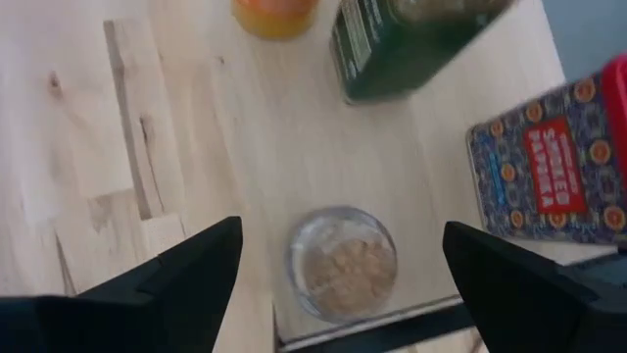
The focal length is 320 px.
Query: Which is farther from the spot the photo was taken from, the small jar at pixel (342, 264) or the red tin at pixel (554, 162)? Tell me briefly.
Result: It's the red tin.
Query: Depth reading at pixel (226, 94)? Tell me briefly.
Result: Maybe 31.0 cm.
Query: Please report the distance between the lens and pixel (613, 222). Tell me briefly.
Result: That's 10.7 cm.
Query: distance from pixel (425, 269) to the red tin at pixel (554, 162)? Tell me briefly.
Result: Somewhere around 7.5 cm.
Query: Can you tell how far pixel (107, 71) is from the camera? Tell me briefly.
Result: It's about 29.8 cm away.
